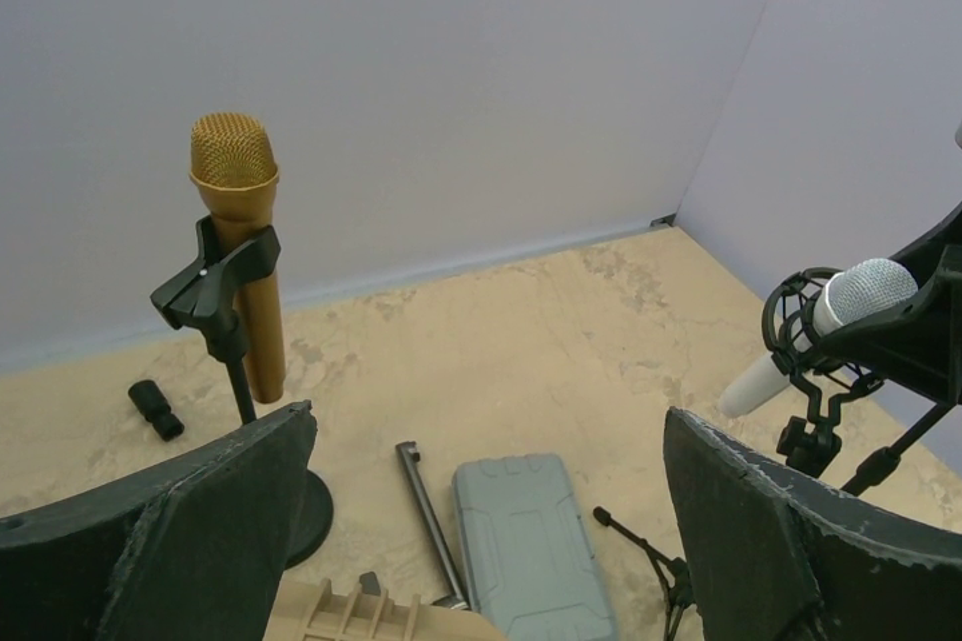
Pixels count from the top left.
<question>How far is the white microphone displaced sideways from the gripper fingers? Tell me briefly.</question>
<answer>Maybe 20.6 centimetres right.</answer>
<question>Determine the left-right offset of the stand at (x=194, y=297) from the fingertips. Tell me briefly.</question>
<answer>Should be 18.2 centimetres left.</answer>
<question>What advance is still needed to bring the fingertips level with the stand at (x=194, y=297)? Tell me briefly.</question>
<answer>Around 15.5 centimetres to go.</answer>
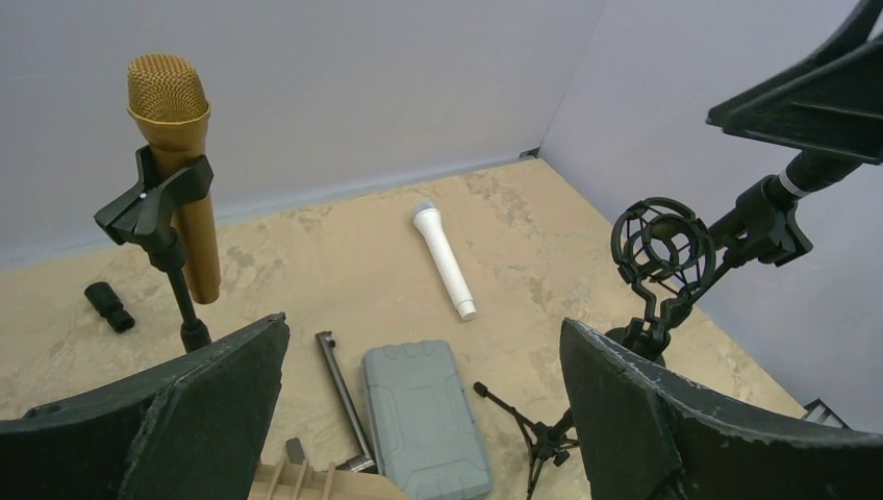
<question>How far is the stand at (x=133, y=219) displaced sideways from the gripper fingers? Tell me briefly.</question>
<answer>Maybe 20.3 centimetres left.</answer>
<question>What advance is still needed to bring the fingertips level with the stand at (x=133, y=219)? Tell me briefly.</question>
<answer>Around 13.6 centimetres to go.</answer>
